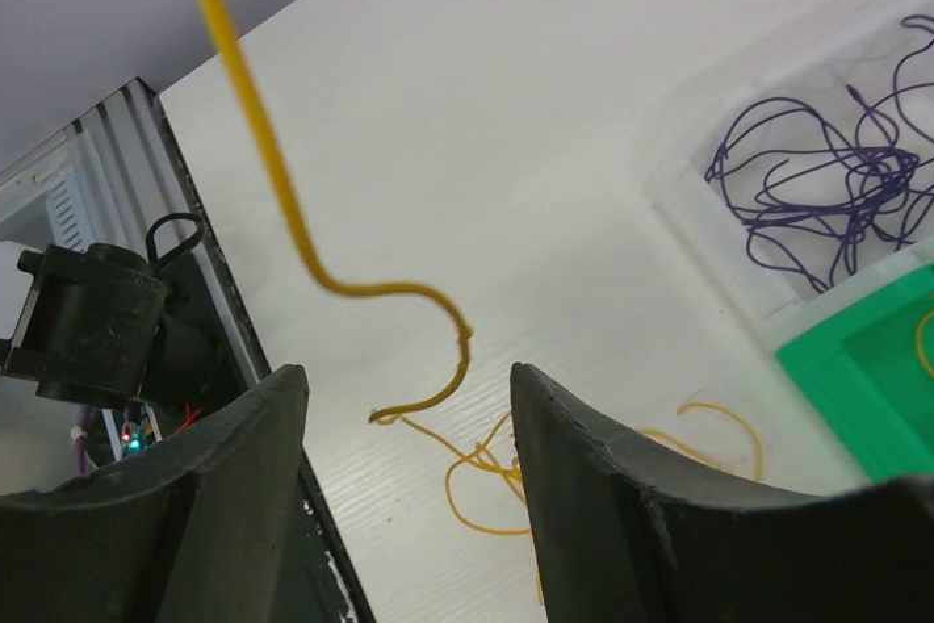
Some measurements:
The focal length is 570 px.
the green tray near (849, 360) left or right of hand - Right
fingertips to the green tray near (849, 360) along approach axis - 6.8 centimeters
